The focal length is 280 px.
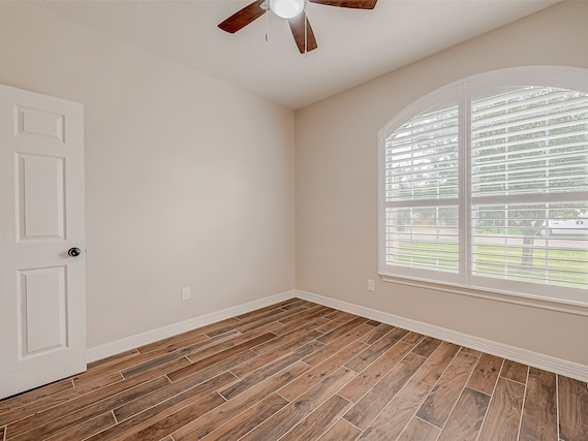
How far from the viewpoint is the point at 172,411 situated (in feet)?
5.74

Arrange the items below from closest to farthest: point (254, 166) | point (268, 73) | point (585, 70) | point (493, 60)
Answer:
point (585, 70) → point (493, 60) → point (268, 73) → point (254, 166)

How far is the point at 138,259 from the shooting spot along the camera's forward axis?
8.69ft

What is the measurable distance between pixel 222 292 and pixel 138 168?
1.59 metres

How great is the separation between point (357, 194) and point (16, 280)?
120 inches

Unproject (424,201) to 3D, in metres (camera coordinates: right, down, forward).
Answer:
(1.30, -0.19, 2.71)

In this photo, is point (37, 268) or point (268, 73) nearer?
point (37, 268)

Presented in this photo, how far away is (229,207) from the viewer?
334cm

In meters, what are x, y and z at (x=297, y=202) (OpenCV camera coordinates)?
(0.06, -0.26, 4.07)

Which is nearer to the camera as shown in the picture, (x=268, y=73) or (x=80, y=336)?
(x=80, y=336)

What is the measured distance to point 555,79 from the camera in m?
1.98

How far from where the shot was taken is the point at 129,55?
2571 millimetres

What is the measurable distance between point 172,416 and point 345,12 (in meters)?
3.00

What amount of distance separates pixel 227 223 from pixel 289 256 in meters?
1.13

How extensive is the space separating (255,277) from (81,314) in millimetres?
1814

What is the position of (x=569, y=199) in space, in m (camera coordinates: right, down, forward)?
(1.99, -0.15, 1.92)

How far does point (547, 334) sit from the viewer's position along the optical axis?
2.05m

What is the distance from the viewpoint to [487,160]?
2.30 metres

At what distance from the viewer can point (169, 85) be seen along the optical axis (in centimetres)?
282

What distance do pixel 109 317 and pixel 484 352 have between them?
326 cm

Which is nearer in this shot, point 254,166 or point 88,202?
point 88,202

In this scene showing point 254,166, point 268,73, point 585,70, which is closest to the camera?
point 585,70

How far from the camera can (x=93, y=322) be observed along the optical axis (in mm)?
2402
